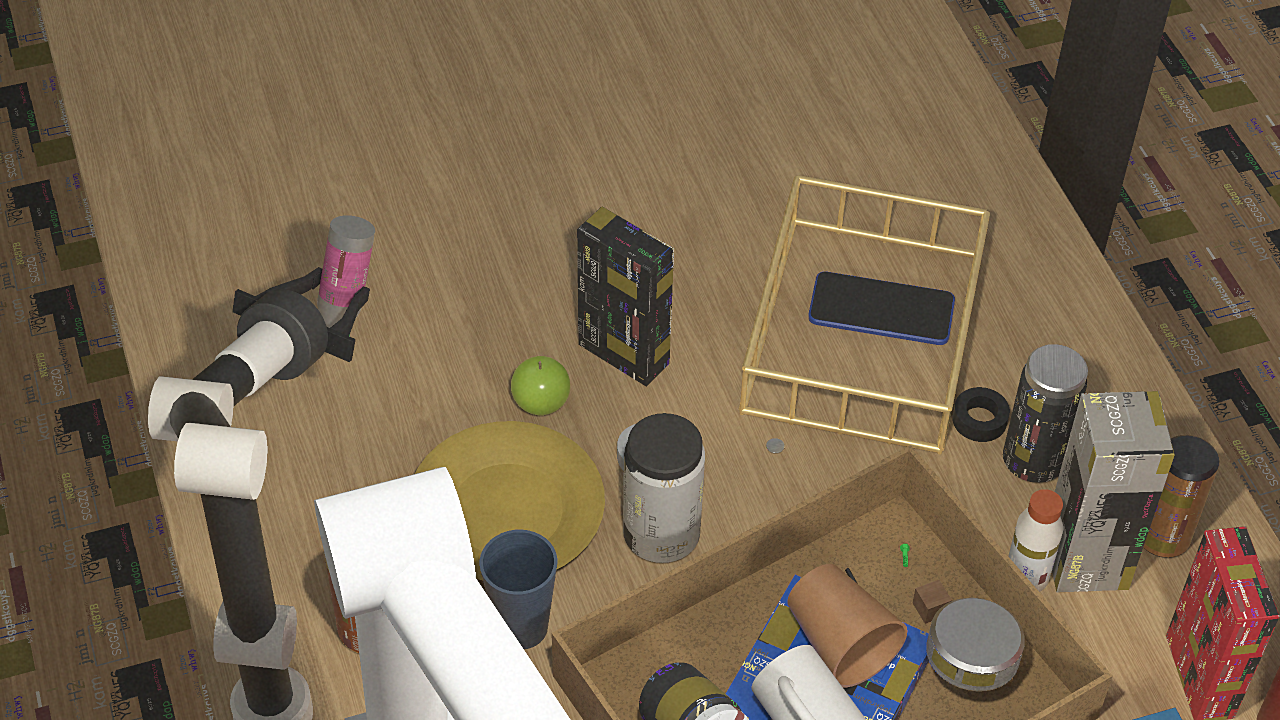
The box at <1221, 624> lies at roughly 1.93 m from the camera.
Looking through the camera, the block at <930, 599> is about 2.07 m away.
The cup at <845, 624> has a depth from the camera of 1.96 m.
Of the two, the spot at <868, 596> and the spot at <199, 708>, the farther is the spot at <199, 708>.
